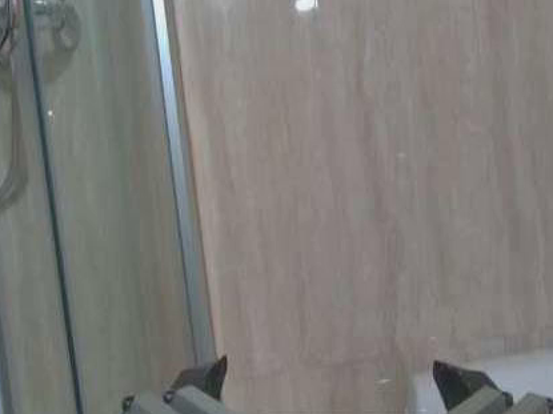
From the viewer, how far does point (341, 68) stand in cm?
85.3

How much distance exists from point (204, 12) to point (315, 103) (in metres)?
0.269

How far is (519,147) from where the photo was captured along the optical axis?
780 mm

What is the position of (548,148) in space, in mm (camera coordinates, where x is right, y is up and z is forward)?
(507, 82, 769)

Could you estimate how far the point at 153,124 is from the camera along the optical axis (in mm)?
857

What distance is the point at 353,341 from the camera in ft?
2.670

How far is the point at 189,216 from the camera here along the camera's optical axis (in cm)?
87.7

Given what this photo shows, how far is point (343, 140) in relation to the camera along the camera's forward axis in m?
0.844

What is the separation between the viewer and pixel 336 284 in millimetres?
828

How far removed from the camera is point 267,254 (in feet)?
2.819

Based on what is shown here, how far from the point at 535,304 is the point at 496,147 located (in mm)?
231

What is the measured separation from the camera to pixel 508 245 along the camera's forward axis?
2.531 ft

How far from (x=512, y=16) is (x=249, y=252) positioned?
0.609 meters

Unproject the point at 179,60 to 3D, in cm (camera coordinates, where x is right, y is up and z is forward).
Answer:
(-19.5, 22.0, 91.1)

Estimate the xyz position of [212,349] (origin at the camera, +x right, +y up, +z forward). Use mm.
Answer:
(-127, -216, 871)

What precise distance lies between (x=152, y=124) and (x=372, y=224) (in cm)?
44.2

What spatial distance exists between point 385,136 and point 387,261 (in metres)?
0.182

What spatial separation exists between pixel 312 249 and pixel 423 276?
0.215 meters
